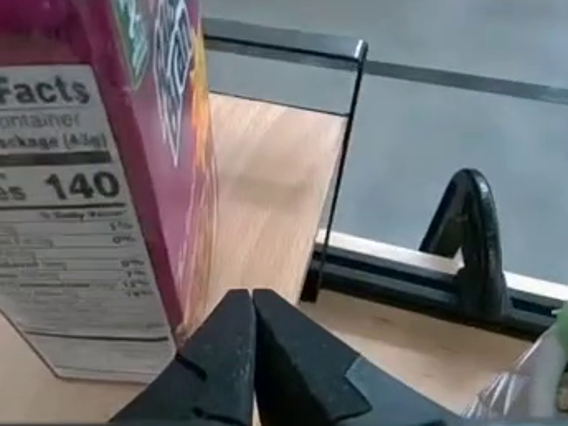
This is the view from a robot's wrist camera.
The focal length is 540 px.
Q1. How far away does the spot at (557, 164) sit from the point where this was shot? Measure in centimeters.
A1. 149.0 cm

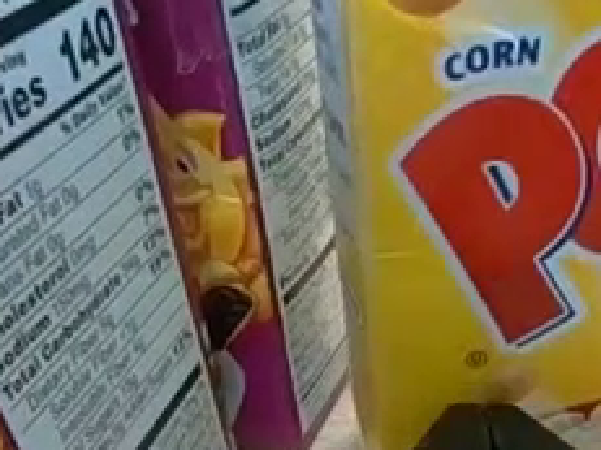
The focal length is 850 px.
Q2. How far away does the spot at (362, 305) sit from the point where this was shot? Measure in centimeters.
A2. 10.3 cm

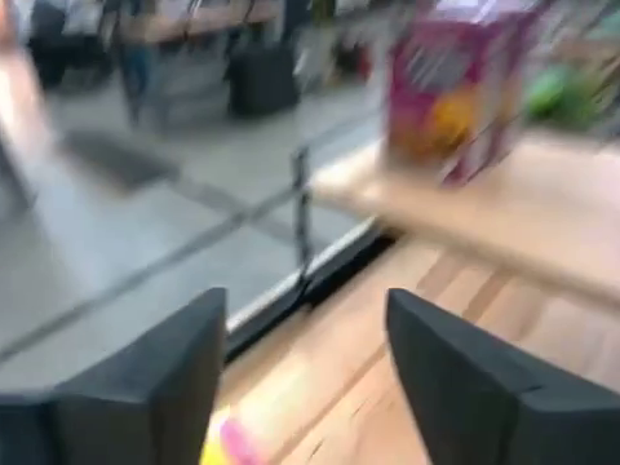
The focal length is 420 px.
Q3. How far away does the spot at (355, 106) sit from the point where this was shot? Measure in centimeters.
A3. 355.2 cm

